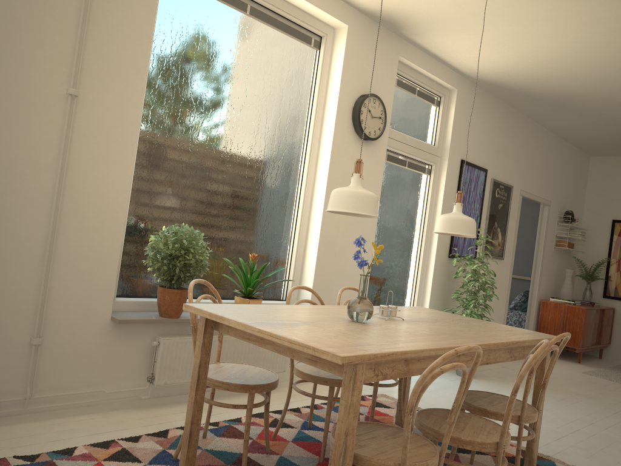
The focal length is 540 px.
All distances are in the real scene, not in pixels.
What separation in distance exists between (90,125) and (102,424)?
1.55 m

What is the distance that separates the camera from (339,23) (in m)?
4.09

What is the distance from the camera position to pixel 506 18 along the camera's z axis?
156 inches

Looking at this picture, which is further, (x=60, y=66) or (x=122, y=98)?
(x=122, y=98)

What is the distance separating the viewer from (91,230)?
2837 mm

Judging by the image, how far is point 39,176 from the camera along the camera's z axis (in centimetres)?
263

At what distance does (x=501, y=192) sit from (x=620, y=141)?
2171 millimetres

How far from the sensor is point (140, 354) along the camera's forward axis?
3098 mm

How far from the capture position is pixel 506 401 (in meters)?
2.72

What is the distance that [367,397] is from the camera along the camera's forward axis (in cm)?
393

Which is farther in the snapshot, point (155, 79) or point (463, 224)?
point (155, 79)

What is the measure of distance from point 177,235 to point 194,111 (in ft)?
2.72

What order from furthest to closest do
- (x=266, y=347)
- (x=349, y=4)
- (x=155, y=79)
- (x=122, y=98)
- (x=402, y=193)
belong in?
(x=402, y=193) > (x=349, y=4) > (x=155, y=79) > (x=122, y=98) > (x=266, y=347)

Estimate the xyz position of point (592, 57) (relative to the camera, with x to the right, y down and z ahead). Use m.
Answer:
(2.32, -1.42, 4.44)

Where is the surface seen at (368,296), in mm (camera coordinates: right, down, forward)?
(510, 593, 4737)

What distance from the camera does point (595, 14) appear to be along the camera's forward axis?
3.72 metres

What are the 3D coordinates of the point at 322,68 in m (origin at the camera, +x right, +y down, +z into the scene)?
(0.09, -1.23, 4.14)

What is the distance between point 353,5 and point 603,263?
5.60m

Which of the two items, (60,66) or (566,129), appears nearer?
(60,66)

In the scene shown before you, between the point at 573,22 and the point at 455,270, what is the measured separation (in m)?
2.56

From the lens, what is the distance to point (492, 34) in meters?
4.26

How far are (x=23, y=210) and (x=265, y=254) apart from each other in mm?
1731

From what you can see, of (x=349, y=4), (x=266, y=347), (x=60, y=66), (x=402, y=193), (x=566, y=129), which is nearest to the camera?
(x=266, y=347)
